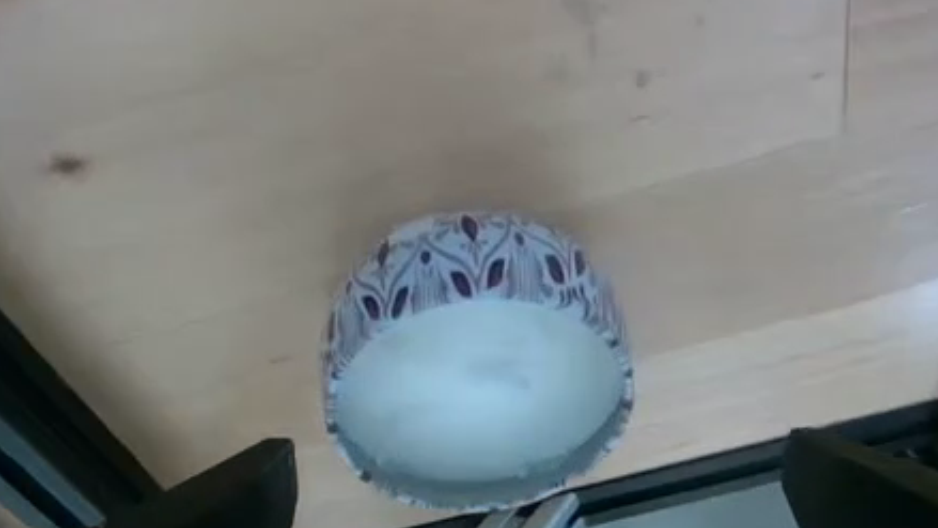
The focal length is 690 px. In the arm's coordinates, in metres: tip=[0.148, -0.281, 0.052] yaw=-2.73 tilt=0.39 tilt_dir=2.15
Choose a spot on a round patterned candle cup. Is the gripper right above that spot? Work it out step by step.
Round patterned candle cup: pixel (477, 360)
Where the gripper would land: (517, 348)
Offset right in the picture ≈ -0.007 m
Offset up in the picture ≈ -0.002 m
Picture right, in the arm's axes = (cos(yaw), sin(yaw)) = (cos(-2.73), sin(-2.73)) = (-0.916, -0.400)
Picture up, in the arm's axes = (-sin(yaw), cos(yaw)) = (0.400, -0.916)
Move = offset right × picture right + offset up × picture up = -0.007 × (-0.916, -0.400) + (-0.002) × (0.400, -0.916) = (0.006, 0.005) m
Goal = tip + move = (0.148, -0.281) + (0.006, 0.005) = (0.154, -0.276) m
Length of the move = √(0.006² + 0.005²) = 0.008 m
Lined up (within 0.02 m)? 0.008 < 0.02, so yes
